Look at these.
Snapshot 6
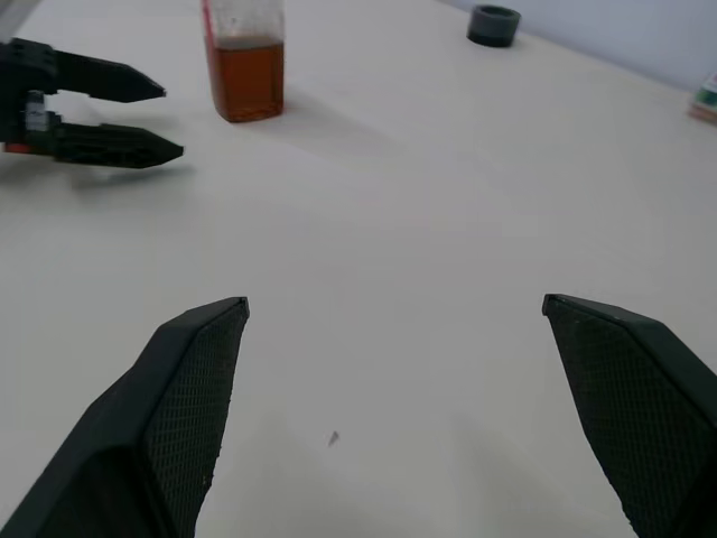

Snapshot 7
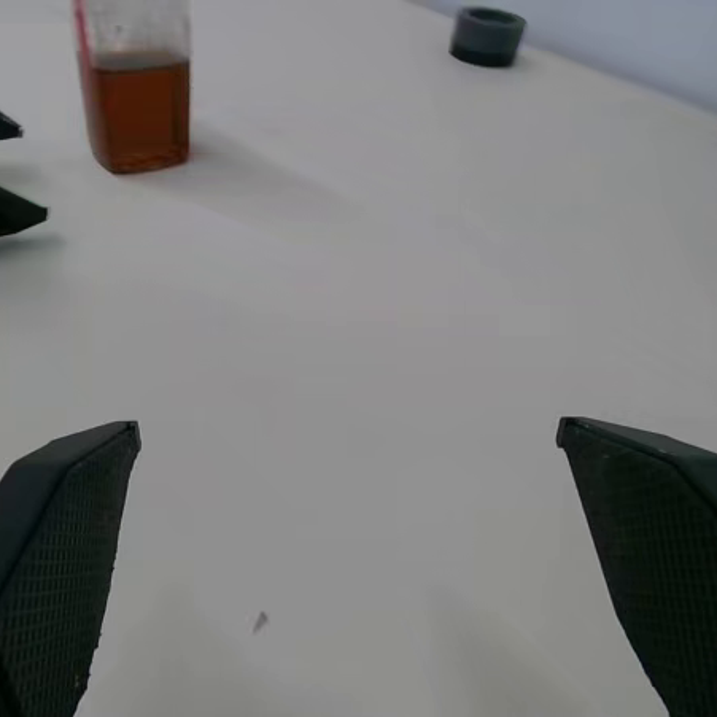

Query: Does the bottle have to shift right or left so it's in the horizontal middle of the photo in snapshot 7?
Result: right
